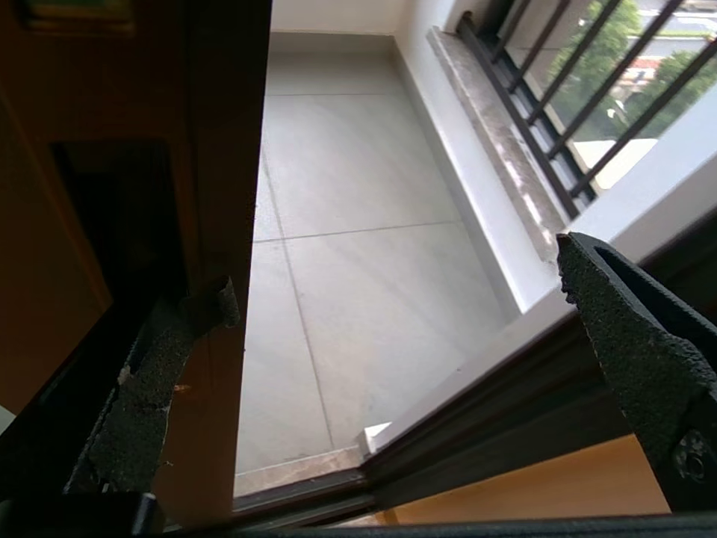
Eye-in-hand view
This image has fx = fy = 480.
**Question:** how far the spot at pixel (x=393, y=337) from the spot at pixel (x=517, y=116)
[A] 0.8 m
[B] 1.6 m
**Answer:** [A]

**Question:** Say the depth of the spot at pixel (x=393, y=337).
[A] 0.8 m
[B] 1.3 m
**Answer:** [B]

**Question:** Is the spot at pixel (x=337, y=106) more remote from the camera than the spot at pixel (x=517, y=116)?
[A] Yes
[B] No
**Answer:** [A]

**Question:** How far are the spot at pixel (x=527, y=176) and the spot at pixel (x=480, y=69) from each other?
[A] 0.8 m
[B] 0.4 m
**Answer:** [B]

**Question:** how far away is the spot at pixel (x=453, y=232) from the camera in this shot
[A] 3.0 m
[B] 1.6 m
**Answer:** [B]

**Question:** Find the depth of the spot at pixel (x=527, y=176).
[A] 0.6 m
[B] 2.9 m
[C] 1.4 m
**Answer:** [C]

**Question:** Checking: how far is the spot at pixel (x=547, y=141) from my camera right now?
[A] 1.4 m
[B] 2.2 m
**Answer:** [A]

**Question:** So is the spot at pixel (x=480, y=69) further from the camera than 0.6 m, would you say?
[A] No
[B] Yes
**Answer:** [B]

